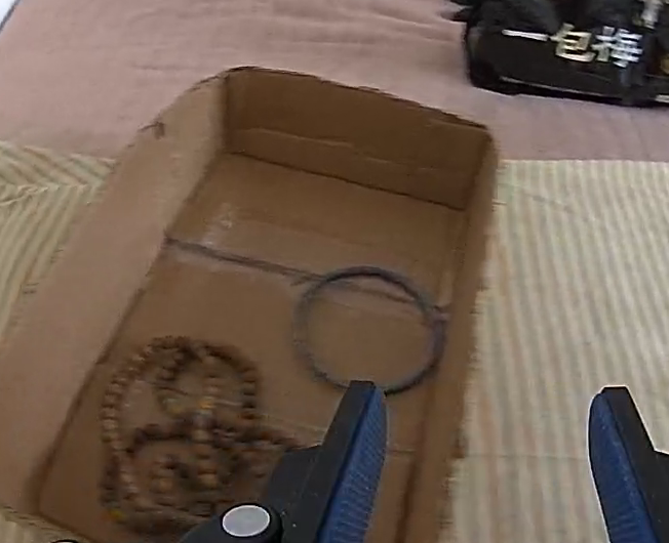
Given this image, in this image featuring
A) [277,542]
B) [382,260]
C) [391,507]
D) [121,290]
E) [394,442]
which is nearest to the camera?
[277,542]

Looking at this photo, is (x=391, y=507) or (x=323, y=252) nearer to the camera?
(x=391, y=507)

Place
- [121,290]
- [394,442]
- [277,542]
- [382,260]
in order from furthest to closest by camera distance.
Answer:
[382,260] > [121,290] > [394,442] > [277,542]

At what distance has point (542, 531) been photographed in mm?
242

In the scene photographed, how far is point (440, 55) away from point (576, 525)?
1.239ft

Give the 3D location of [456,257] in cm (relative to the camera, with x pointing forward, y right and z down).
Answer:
(33.4, 6.5, -0.7)

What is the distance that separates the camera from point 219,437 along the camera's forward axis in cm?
25.9

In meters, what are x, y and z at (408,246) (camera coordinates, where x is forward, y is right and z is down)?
(0.339, 0.040, -0.014)

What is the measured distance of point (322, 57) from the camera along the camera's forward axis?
0.481 meters

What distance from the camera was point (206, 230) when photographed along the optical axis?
0.340 metres

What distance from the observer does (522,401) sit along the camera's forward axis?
0.283 m

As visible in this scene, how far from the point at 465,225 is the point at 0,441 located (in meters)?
0.260

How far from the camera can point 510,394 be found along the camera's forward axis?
286mm

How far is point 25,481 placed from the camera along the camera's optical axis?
231mm

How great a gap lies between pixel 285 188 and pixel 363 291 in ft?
0.279

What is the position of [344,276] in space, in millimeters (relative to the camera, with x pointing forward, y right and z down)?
(323, 5, 2)

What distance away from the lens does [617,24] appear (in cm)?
41.3

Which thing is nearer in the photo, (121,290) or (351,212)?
(121,290)

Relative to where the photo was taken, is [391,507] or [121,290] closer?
[391,507]

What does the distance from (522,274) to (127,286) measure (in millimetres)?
209

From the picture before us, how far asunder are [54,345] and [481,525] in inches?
7.67

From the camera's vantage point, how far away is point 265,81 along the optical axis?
0.346m

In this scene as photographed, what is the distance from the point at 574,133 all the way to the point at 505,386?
0.226 meters
